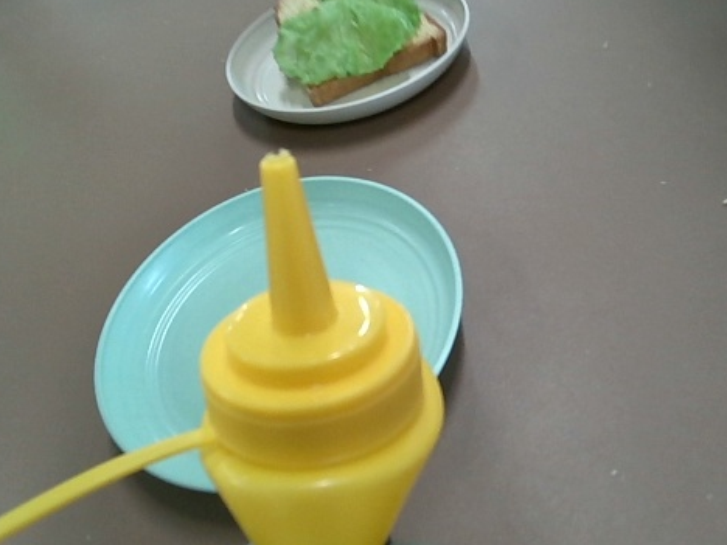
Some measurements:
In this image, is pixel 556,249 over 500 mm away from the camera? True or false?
false
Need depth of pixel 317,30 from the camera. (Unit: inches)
18.3
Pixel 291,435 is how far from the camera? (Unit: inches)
3.9
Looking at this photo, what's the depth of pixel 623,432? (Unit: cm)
25.3
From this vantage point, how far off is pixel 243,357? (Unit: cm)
10.1
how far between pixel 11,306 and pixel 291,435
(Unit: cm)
37.7
